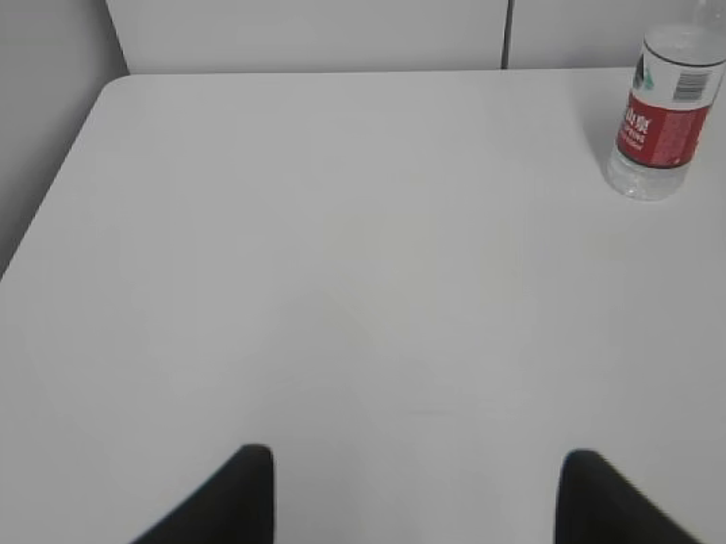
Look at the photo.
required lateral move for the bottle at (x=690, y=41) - right
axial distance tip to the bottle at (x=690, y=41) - 38.8 cm
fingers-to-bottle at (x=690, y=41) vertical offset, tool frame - up by 7.5 cm
